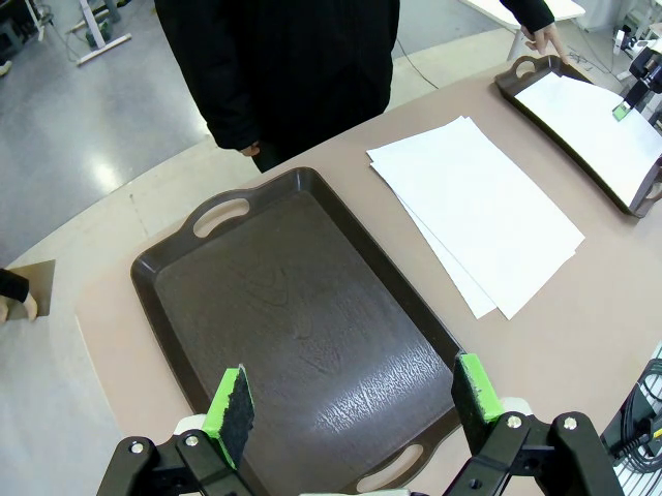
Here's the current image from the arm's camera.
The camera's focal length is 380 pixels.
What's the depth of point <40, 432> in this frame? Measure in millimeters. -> ~1089 mm.
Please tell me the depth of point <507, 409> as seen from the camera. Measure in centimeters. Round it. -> ~10 cm.
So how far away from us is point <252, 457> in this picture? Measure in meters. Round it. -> ~0.37 m.
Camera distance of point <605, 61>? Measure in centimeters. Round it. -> ~204 cm.
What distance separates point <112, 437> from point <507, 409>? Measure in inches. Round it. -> ~58 in.
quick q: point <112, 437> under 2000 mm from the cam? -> Yes.
